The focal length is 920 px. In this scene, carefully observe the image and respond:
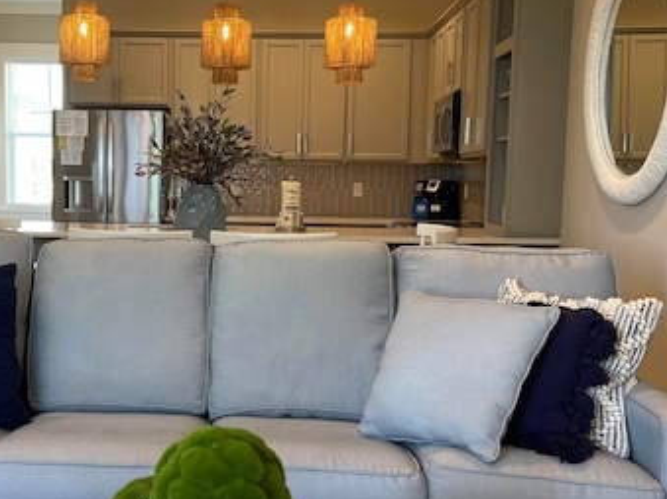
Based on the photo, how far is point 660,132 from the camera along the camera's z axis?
370cm

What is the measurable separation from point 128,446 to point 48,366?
1.93ft

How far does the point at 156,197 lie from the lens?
7129mm

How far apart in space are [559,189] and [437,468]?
10.0 ft

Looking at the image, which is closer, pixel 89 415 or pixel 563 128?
pixel 89 415

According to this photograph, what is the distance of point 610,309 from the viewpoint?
2512 millimetres

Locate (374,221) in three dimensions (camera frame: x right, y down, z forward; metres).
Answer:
(0.31, -0.22, 7.26)

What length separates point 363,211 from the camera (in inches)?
304

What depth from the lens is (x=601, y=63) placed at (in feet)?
14.2

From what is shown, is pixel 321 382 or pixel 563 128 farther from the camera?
pixel 563 128

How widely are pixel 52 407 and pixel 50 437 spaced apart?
419 mm

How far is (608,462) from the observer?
2298 mm

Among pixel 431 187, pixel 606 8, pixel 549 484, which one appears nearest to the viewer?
pixel 549 484

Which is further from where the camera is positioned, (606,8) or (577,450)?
(606,8)

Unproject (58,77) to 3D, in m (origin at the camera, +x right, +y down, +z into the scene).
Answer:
(-2.72, -1.70, 8.90)

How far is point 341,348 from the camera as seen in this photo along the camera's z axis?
2.70 metres

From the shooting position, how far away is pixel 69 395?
2650mm

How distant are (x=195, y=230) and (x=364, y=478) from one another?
6.91 ft

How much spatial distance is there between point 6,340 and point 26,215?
22.3 feet

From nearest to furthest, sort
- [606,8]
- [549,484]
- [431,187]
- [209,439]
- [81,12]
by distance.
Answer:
[209,439], [549,484], [606,8], [81,12], [431,187]

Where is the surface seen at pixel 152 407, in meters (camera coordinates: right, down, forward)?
(-0.53, 0.47, 2.67)

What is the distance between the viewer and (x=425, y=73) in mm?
7354

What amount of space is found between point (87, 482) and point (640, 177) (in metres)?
2.64
